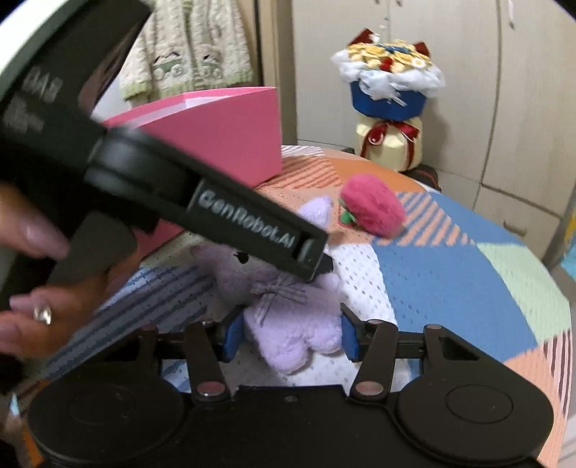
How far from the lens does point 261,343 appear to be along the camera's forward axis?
5.16 inches

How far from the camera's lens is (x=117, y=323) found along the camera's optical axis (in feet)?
0.531

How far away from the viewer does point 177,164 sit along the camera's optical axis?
67 mm

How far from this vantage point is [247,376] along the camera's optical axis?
5.29 inches

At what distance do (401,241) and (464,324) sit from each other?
9.4 cm

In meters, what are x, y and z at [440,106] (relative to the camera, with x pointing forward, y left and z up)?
(0.641, -0.466, 0.443)

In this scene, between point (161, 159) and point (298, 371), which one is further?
point (298, 371)

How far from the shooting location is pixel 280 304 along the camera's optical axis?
0.140 metres

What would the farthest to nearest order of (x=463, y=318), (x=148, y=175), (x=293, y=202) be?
(x=293, y=202), (x=463, y=318), (x=148, y=175)

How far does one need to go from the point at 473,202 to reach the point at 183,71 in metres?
1.152

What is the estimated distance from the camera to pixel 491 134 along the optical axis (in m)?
0.585

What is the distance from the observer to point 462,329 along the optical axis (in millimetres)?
148

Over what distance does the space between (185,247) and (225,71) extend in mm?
1041

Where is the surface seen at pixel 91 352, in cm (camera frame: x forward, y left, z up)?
(13.9, 13.7, -7.0)

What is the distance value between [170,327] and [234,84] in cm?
112.0

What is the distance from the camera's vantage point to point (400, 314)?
0.530 ft

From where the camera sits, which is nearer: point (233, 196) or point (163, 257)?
point (233, 196)

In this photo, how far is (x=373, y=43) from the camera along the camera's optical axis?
51.8 cm

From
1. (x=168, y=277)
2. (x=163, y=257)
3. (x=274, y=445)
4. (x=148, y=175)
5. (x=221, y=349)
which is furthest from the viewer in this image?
(x=163, y=257)

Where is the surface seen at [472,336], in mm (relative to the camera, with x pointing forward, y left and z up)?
(144, -124, -58)

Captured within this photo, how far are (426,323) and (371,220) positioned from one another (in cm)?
9.2

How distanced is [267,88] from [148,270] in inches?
9.25

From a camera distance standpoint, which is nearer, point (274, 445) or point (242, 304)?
point (274, 445)
